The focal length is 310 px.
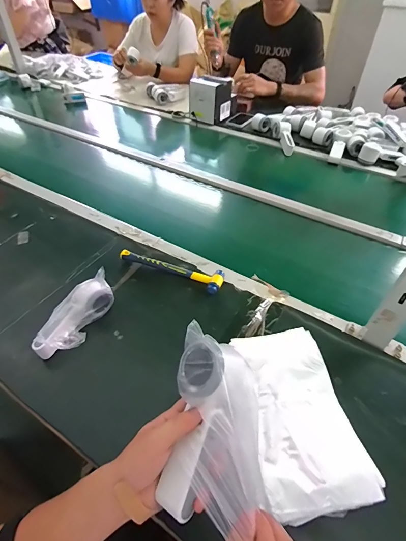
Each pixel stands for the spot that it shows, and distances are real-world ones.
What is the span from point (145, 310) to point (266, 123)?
94.7 cm

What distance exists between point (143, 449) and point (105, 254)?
51.9 centimetres

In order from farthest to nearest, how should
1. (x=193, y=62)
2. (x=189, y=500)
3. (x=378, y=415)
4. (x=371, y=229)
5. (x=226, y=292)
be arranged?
(x=193, y=62)
(x=371, y=229)
(x=226, y=292)
(x=378, y=415)
(x=189, y=500)

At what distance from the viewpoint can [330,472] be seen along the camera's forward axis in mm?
391

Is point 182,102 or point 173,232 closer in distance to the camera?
point 182,102

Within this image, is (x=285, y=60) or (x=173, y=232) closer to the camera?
(x=285, y=60)

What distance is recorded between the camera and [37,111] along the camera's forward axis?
1.699m

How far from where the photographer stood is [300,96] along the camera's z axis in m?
1.402

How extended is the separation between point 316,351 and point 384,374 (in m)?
0.138

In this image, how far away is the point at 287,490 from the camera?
0.380 metres

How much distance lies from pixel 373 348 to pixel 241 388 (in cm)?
35.5

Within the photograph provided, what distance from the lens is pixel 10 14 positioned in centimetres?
174.2

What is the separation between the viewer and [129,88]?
1.655 m

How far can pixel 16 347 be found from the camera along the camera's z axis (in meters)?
0.569

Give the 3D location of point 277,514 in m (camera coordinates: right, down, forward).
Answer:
(0.088, 0.290, 0.367)

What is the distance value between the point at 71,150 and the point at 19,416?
1468mm

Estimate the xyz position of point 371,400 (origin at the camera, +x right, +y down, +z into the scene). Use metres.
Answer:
(0.275, 0.214, 0.505)

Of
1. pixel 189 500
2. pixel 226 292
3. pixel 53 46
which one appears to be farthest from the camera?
pixel 53 46

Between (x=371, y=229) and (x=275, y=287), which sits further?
(x=371, y=229)

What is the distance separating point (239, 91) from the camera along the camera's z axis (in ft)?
4.472

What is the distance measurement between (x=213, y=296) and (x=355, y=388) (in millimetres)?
303

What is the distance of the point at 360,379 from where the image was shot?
0.525 meters

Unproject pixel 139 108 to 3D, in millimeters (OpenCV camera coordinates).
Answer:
(-289, -740, 1405)
